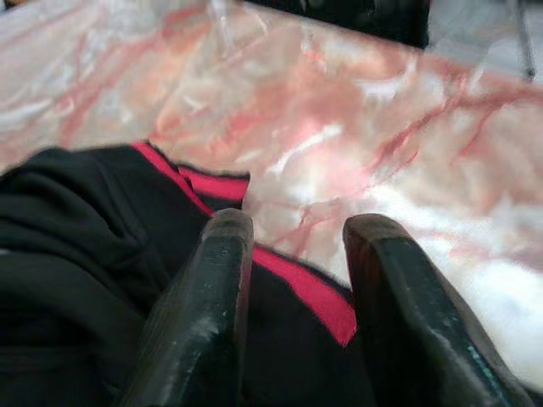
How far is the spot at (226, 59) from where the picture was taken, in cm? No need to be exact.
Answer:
Depth: 33 centimeters.
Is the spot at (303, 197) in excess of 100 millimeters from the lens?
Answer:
yep
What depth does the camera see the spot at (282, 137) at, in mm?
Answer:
Around 250 millimeters.
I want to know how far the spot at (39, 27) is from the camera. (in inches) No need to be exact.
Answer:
Approximately 19 inches.
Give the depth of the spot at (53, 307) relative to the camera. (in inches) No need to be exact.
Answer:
Close to 4 inches.
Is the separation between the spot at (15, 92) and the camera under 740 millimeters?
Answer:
yep
